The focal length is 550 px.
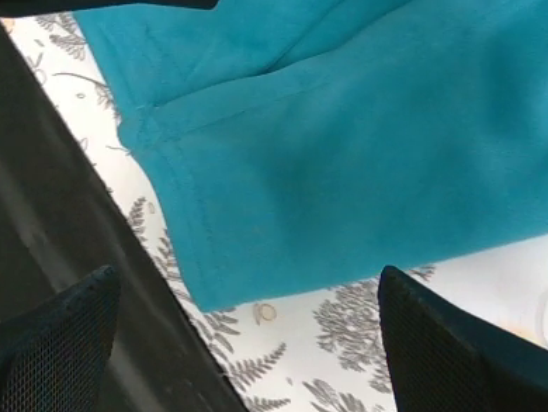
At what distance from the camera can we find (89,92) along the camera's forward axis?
237mm

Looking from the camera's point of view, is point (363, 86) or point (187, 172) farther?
point (187, 172)

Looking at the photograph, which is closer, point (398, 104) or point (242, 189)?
point (398, 104)

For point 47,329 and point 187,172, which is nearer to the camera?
point 47,329

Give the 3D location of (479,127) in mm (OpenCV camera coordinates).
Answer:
(65, -25, 177)

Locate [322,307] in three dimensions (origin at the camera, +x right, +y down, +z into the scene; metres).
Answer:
(0.019, 0.041, 0.224)

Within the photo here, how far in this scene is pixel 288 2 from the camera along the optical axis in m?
0.182

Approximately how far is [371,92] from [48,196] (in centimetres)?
16.7

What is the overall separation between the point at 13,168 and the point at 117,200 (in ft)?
0.208

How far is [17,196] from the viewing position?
27.3 cm

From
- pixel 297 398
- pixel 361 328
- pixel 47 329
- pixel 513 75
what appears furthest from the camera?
pixel 297 398

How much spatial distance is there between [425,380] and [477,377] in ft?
0.088

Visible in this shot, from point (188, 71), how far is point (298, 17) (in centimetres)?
4.6

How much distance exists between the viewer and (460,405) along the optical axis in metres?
0.091

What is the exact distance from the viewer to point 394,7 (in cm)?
17.7

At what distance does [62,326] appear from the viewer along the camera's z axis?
10.4 cm

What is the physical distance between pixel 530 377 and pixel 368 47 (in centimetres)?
12.4

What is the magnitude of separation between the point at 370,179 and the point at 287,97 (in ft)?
0.132

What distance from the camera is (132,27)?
0.692 ft

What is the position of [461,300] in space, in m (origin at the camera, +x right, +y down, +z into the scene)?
(0.067, 0.034, 0.201)

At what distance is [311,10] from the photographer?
0.180m

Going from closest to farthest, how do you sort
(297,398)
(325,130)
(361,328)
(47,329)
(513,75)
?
(47,329) → (513,75) → (325,130) → (361,328) → (297,398)

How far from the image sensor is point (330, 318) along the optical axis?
0.735ft
